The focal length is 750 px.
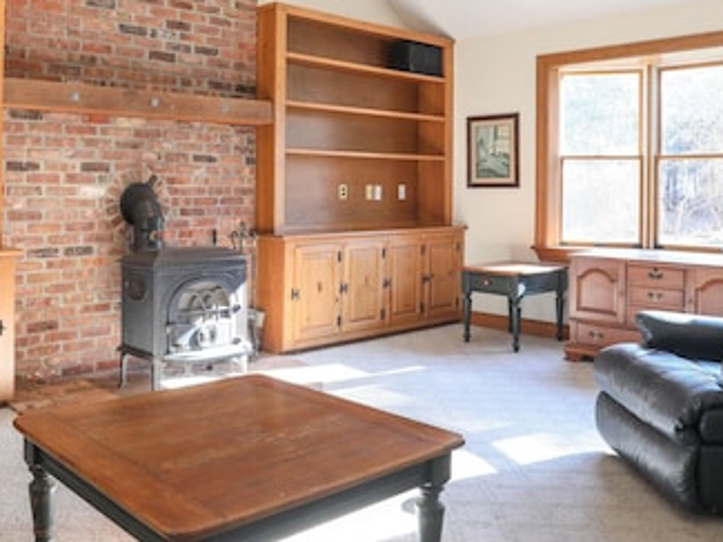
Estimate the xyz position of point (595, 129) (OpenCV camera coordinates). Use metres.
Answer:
(1.84, -1.15, 6.19)

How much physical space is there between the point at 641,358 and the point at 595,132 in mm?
3296

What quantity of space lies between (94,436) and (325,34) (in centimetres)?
441

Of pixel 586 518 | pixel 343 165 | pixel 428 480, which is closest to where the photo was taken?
pixel 428 480

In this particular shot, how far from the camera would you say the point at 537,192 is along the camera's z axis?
245 inches

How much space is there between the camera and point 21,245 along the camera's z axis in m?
4.10

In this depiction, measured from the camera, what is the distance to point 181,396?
2603 mm

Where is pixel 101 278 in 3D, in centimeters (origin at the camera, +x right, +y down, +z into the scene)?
(-162, 5, 449)

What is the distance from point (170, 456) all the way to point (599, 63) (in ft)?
16.4

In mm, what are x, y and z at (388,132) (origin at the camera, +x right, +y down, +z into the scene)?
(221, -1226, 6539)

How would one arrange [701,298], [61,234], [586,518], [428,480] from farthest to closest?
[701,298] > [61,234] > [586,518] > [428,480]

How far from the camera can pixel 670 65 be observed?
582cm

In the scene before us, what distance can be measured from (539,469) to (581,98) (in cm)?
375

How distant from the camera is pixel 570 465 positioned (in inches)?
135

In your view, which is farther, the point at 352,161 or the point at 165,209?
the point at 352,161

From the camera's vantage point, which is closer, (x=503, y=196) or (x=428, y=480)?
(x=428, y=480)

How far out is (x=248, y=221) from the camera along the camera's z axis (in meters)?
5.27

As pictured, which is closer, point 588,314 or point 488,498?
point 488,498

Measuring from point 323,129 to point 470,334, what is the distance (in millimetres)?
1987

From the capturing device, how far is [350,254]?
5613 millimetres

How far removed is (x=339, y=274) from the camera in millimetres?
5550

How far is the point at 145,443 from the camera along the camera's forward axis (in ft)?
7.02

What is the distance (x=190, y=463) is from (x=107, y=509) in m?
0.24
